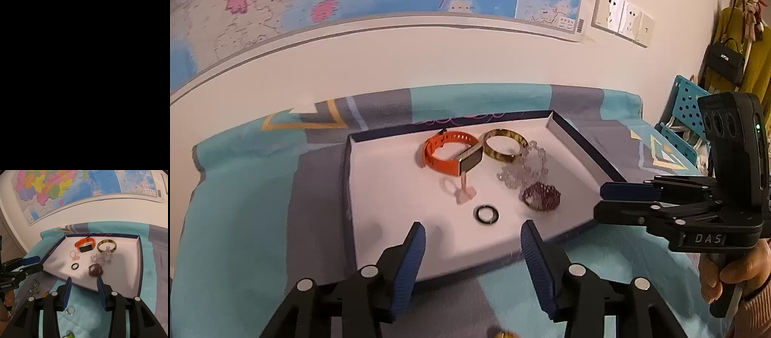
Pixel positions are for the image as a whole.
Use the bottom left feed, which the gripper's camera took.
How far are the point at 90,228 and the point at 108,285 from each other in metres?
0.29

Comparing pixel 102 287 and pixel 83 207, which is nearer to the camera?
pixel 102 287

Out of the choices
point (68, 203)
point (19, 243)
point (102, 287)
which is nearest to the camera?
point (102, 287)

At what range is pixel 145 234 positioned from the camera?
0.22 metres

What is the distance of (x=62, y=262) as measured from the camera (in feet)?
0.85

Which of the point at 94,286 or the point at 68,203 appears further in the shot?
the point at 68,203

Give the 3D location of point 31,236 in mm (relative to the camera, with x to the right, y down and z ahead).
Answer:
(-598, -209, 754)

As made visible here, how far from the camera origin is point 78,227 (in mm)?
364

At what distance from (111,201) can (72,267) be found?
0.883 feet

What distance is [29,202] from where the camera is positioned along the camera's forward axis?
389mm

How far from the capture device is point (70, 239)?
13.49 inches

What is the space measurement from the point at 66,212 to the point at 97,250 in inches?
10.46

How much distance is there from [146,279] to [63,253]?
27.8cm

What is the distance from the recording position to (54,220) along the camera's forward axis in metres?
0.43

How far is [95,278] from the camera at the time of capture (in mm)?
179

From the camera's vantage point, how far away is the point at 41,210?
15.97 inches

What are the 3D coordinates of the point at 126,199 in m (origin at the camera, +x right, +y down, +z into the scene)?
(0.145, -0.193, 0.198)

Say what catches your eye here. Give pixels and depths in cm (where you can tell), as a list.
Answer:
- tortoiseshell bangle (107, 247)
- pink ring (74, 256)
- orange smartwatch (85, 245): 24.5 cm
- black ring (75, 266)
- dark purple bead bracelet (96, 270)
- clear bead bracelet (101, 258)
